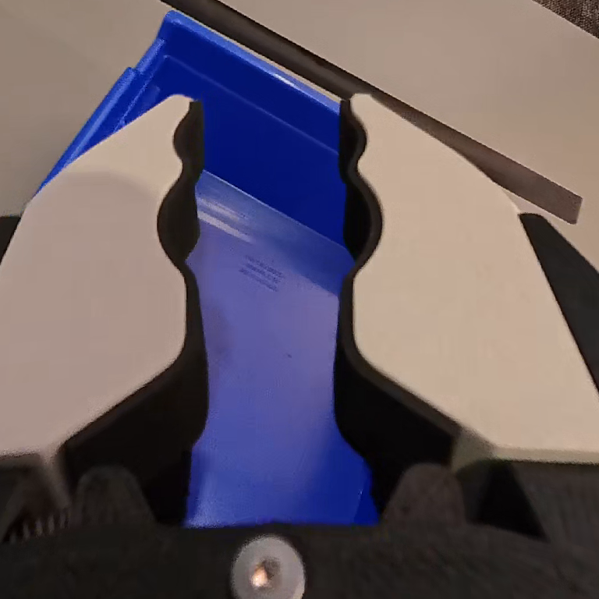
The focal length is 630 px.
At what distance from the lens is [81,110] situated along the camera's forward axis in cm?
33.0

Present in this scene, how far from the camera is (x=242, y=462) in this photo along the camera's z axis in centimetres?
33.3

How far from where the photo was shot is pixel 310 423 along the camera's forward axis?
0.348 metres

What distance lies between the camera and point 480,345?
3.11 inches

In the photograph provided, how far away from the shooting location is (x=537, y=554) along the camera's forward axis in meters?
0.059

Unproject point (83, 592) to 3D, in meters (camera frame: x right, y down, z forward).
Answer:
(-0.017, 0.022, 0.056)

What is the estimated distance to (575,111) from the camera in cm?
46.7

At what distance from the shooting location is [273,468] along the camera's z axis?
0.338m

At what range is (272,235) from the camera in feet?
1.168

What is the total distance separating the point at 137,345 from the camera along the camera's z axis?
77 millimetres
